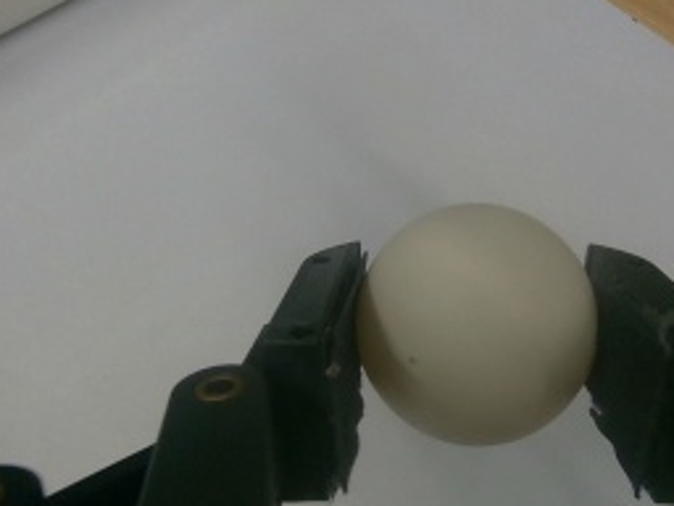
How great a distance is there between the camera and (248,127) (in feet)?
0.97

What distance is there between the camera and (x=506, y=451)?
0.22 meters

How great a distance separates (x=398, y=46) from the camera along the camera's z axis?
31.5 centimetres

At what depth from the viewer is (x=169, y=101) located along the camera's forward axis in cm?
30.5

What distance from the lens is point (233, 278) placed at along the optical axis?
0.861ft

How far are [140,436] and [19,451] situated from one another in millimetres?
45

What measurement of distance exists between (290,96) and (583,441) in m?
0.22

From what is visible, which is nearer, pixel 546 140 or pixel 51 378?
pixel 51 378

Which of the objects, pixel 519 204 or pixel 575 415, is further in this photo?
pixel 519 204

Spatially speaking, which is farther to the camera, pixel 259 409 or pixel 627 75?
pixel 627 75

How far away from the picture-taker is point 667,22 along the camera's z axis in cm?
33.7

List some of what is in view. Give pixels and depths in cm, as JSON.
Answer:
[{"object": "cream-white ball", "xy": [477, 322], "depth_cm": 8.2}]

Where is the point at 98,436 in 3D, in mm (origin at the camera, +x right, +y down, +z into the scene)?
(-92, 72, 237)

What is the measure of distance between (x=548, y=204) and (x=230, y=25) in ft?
0.65

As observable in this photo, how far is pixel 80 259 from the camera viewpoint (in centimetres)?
27.0

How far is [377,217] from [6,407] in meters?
0.17

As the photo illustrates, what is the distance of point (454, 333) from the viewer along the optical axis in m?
0.08

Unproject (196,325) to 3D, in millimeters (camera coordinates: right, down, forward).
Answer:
(-59, 31, 254)
